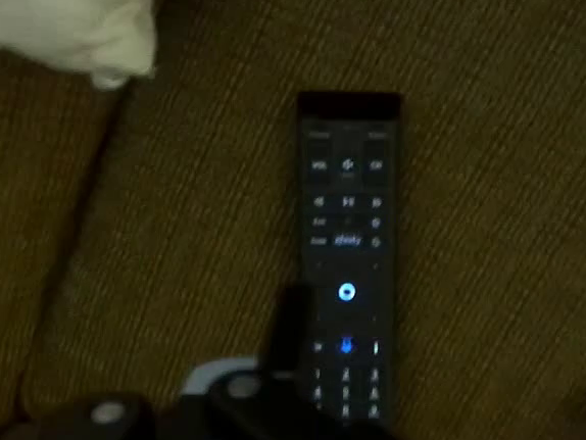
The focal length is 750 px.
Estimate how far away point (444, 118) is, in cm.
33.8
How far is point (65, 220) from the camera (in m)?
0.372
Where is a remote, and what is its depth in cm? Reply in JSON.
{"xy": [348, 260], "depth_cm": 34.4}
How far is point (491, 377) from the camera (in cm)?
37.3
